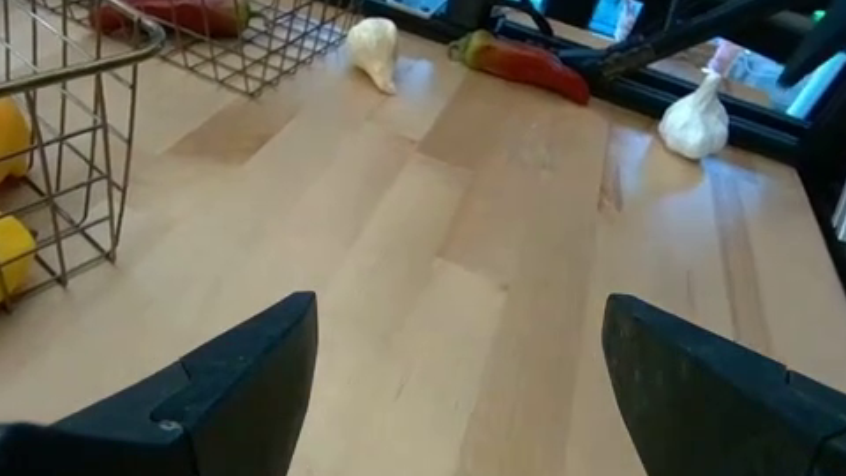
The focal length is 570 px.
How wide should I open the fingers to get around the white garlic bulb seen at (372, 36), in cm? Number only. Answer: 4.0
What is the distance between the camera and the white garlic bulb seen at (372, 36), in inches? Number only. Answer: 19.3
